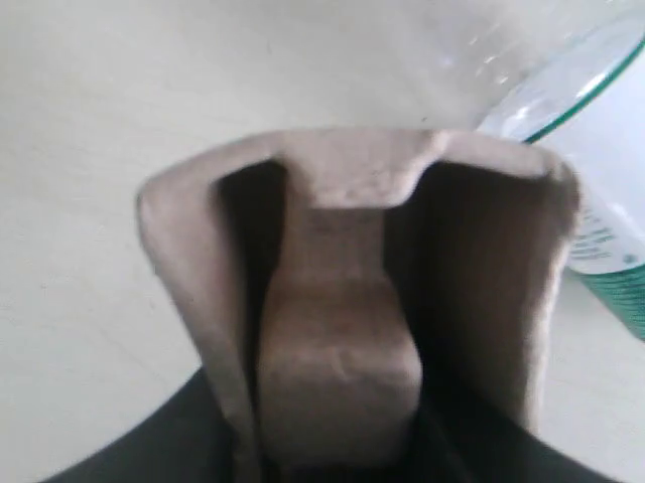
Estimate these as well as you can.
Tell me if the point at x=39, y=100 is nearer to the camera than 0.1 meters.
no
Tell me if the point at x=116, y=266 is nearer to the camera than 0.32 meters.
yes
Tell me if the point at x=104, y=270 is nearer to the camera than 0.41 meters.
yes
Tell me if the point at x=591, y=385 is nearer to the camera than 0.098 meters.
no
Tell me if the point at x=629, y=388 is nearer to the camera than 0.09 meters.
no
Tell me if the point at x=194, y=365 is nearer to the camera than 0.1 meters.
no
